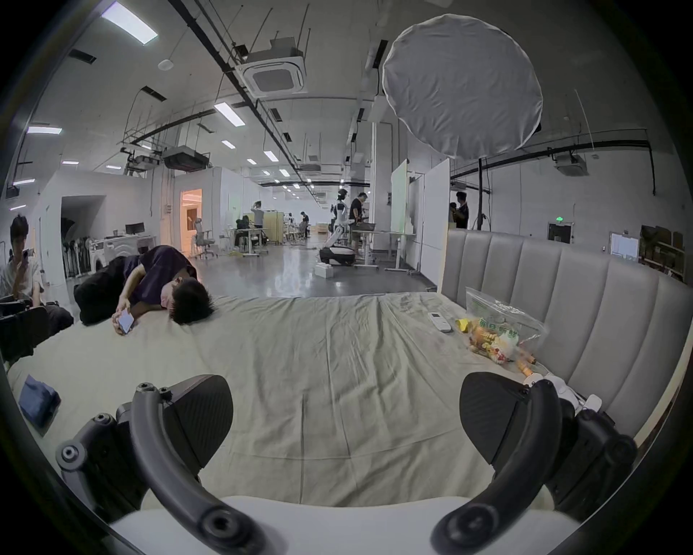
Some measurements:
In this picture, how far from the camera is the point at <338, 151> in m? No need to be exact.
~6.6 meters
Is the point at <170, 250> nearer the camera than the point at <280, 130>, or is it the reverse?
The point at <170, 250>
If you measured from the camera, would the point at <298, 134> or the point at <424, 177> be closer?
The point at <424, 177>
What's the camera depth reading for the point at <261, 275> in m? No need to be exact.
~3.4 meters
